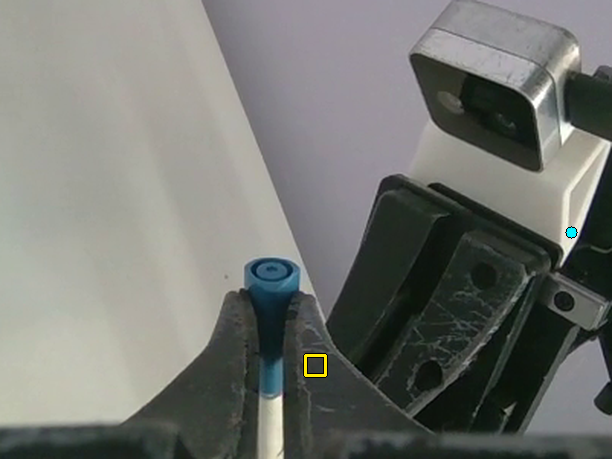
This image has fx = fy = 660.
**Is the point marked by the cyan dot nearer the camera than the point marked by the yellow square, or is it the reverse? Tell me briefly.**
That would be the point marked by the yellow square.

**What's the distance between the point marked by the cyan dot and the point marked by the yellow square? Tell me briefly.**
Looks like 0.128m.

